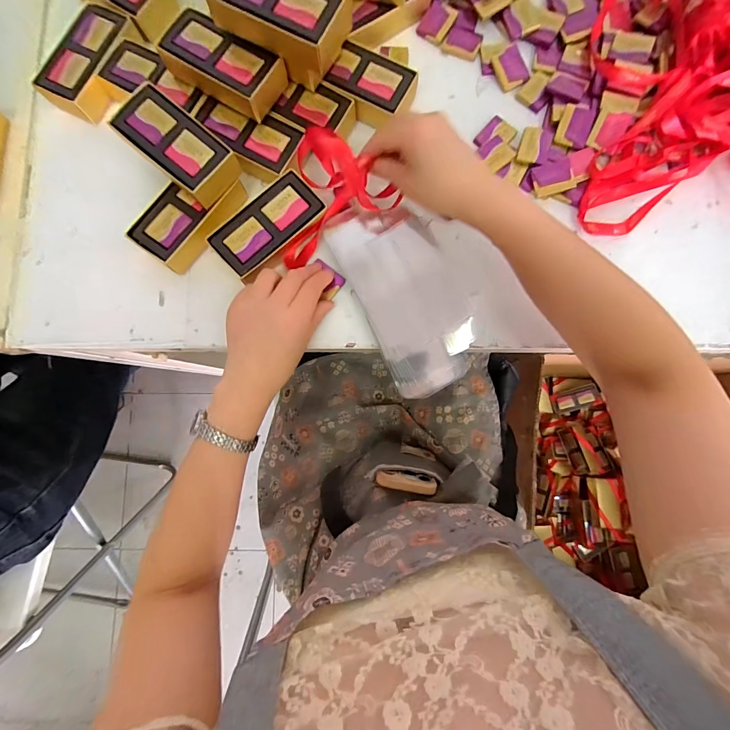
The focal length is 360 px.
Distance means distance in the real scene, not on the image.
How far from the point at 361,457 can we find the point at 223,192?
393 mm

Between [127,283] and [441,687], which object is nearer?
[441,687]

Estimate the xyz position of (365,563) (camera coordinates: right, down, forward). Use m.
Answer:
(0.000, 0.161, 0.293)

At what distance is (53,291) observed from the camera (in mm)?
386

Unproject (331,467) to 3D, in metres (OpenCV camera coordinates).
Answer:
(-0.050, 0.153, 0.538)

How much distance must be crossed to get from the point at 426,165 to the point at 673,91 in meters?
0.291

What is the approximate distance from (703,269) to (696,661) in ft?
1.245

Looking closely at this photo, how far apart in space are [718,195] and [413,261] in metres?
0.341

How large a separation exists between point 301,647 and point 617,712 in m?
0.174

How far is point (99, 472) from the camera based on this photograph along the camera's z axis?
1.078m

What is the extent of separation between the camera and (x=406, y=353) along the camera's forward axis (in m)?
0.355

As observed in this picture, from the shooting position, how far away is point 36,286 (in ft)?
1.271

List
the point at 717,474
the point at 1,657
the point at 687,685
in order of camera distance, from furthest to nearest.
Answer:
the point at 1,657 > the point at 717,474 > the point at 687,685

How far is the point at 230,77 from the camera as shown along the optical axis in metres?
0.346

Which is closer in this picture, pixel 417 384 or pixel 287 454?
pixel 417 384

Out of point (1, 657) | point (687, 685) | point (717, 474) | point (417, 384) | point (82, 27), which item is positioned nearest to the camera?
point (687, 685)

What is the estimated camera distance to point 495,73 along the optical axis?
0.404 metres

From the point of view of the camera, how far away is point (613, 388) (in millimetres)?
295

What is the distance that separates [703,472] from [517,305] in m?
0.200

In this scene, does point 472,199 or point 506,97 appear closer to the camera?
point 472,199

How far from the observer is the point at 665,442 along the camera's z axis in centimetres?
26.7

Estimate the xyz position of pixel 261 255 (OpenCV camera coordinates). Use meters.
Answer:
(-0.103, -0.109, 0.358)

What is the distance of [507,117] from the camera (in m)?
0.400
